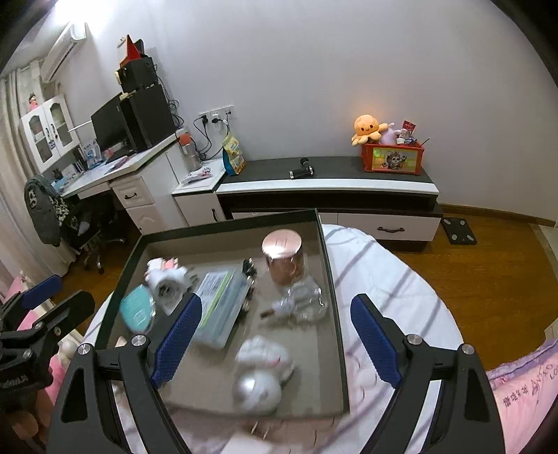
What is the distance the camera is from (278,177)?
3.598ft

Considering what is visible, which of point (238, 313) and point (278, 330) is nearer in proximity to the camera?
point (278, 330)

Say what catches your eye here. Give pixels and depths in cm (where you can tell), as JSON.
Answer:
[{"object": "dark-rimmed box", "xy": [323, 253], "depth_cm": 23.5}, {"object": "rose-gold round jar", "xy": [283, 255], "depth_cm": 23.1}, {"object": "white cone-shaped plug", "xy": [166, 285], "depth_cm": 24.0}, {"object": "clear flat packet", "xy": [223, 304]}, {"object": "clear bottle", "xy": [300, 302]}]

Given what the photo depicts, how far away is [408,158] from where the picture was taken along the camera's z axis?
896 mm

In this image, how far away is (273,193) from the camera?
1072mm

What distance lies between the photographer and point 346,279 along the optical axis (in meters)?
0.251

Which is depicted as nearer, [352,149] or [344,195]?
[344,195]

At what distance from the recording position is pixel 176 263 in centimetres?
29.7

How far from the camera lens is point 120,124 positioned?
1.073m

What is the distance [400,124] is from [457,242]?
821 mm

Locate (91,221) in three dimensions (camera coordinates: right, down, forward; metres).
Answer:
(-1.512, -0.146, 1.299)

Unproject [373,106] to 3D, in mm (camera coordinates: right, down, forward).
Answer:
(546, -733, 933)

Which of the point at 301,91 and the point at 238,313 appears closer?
the point at 238,313

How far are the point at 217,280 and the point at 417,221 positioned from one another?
109.2 centimetres

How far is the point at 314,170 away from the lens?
3.595 ft

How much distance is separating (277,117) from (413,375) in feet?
4.270

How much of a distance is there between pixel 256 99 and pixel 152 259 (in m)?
1.113

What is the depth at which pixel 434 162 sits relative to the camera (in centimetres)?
103.7
